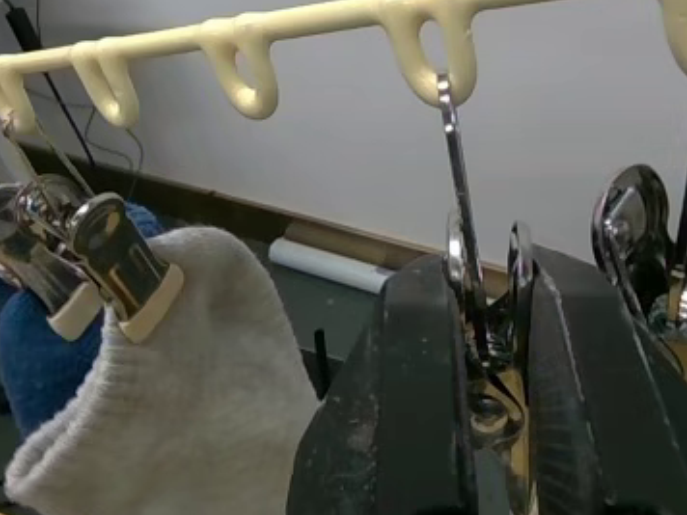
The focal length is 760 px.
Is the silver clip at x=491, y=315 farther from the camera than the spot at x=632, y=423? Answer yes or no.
yes

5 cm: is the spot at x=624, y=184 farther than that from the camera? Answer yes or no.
yes

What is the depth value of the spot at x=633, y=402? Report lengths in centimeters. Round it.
7 cm

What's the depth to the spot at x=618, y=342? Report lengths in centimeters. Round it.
7 cm

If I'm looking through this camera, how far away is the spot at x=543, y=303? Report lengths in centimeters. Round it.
8 cm

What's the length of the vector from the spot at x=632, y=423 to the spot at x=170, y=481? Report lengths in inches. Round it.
6 in

